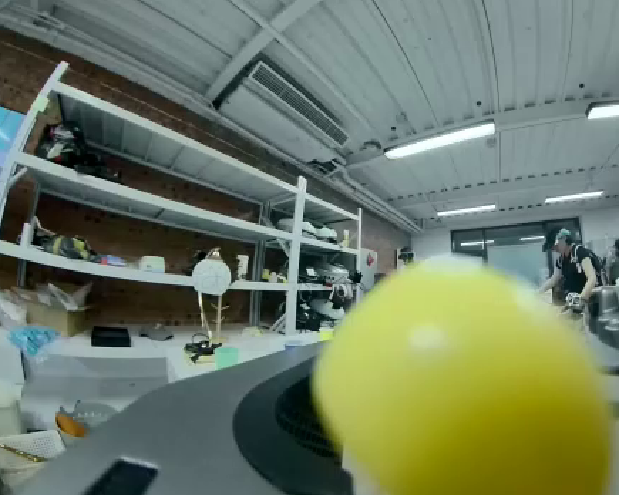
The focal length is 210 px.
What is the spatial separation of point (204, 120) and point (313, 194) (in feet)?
5.461

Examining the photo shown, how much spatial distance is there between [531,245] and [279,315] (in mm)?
5642

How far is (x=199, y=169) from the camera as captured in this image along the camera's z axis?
1723 millimetres

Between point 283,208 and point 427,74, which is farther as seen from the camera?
point 283,208

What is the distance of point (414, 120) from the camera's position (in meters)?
2.028

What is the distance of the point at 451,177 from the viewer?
3.072 m

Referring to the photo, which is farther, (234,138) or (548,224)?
(548,224)

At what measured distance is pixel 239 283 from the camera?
150.6 centimetres

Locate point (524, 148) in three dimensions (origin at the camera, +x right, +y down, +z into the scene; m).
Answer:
(2.922, -1.386, 1.864)

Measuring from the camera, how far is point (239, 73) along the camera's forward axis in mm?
1603

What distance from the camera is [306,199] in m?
2.044

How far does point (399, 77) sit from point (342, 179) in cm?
165.0

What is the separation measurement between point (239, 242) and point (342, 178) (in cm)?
172.7

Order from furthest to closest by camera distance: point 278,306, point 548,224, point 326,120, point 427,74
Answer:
point 548,224, point 278,306, point 326,120, point 427,74

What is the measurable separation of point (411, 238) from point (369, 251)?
3516 millimetres

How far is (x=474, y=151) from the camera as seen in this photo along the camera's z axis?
2282mm

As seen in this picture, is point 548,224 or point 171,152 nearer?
point 171,152

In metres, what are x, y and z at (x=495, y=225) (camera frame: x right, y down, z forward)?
(4.593, -0.502, 4.068)

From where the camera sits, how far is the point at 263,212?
92.71 inches

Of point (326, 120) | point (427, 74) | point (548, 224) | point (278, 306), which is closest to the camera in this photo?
point (427, 74)

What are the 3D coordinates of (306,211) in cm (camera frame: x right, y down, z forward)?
(-3.9, -42.2, 251.1)

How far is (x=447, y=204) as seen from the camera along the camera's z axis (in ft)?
13.573

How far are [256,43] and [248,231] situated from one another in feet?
4.765
